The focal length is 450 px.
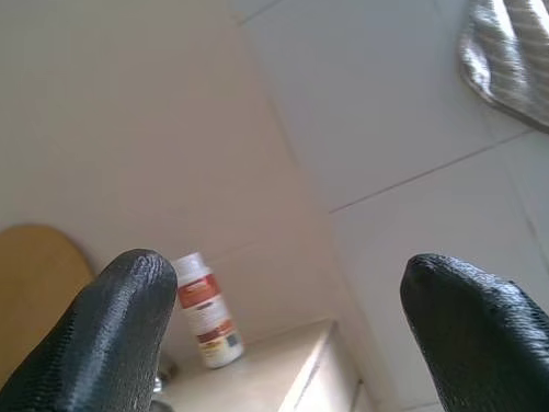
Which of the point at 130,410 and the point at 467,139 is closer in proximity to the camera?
the point at 130,410

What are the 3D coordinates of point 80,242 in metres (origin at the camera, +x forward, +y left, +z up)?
(0.658, 0.291, -0.055)

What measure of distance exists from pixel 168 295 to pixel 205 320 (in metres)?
0.421

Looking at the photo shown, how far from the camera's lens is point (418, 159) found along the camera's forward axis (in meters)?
0.471

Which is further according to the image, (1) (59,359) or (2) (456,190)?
(2) (456,190)

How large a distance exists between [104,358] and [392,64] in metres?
0.468

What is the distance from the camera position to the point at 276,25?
51.0 centimetres

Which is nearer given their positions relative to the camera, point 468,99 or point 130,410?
point 130,410

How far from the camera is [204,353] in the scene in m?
0.503

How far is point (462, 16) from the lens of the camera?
0.447 metres

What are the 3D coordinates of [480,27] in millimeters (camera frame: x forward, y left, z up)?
(433, -195, 169)

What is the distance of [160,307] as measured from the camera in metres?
0.089

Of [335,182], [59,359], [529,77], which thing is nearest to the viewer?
[59,359]

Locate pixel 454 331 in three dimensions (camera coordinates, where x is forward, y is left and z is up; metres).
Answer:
(0.080, -0.032, -0.022)

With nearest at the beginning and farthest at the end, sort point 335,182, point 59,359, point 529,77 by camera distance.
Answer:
point 59,359, point 529,77, point 335,182

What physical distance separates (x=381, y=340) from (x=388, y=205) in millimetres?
154

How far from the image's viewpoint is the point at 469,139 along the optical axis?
0.452 metres

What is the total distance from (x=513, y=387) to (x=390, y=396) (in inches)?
19.44

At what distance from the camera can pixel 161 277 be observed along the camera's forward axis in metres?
0.091

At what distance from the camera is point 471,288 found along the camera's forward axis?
0.252 ft

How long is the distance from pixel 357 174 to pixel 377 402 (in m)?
0.264

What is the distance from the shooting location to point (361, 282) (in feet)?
1.663
